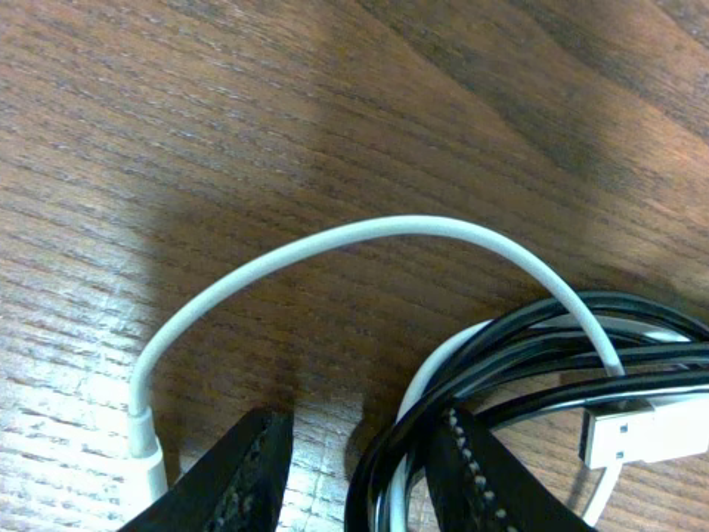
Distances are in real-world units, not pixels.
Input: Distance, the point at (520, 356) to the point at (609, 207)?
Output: 37 millimeters
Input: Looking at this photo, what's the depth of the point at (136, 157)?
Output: 87 millimeters
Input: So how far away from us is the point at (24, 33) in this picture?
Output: 82 millimeters
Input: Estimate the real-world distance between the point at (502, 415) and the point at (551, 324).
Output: 22 millimeters
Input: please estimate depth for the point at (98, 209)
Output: 88 millimeters
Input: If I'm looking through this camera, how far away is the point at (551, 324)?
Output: 102 millimeters
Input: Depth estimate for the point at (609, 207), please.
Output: 101 millimeters
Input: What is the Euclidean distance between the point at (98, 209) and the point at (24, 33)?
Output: 31 millimeters
